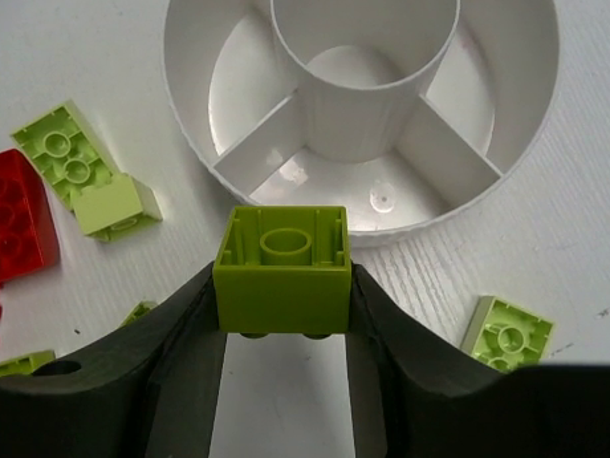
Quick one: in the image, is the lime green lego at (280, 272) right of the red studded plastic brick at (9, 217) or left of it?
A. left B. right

B

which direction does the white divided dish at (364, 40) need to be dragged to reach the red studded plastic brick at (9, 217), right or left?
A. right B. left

B

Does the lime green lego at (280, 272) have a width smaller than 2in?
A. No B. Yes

B

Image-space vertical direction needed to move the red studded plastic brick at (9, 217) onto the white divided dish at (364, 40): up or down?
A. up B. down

A

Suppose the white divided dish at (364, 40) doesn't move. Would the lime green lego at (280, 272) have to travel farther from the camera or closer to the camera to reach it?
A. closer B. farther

B

